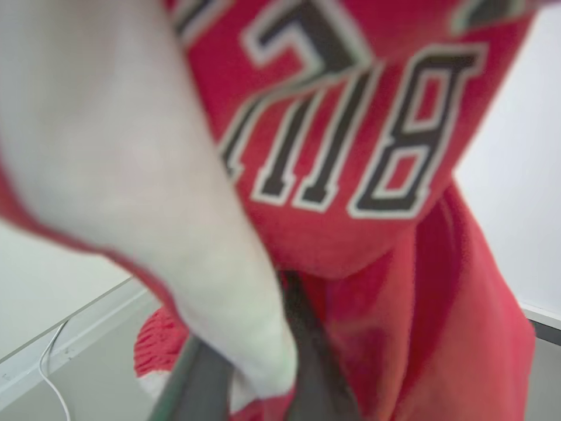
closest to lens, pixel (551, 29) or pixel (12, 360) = pixel (551, 29)
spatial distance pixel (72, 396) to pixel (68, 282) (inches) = 9
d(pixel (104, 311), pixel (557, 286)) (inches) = 39
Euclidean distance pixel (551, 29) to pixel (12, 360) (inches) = 43
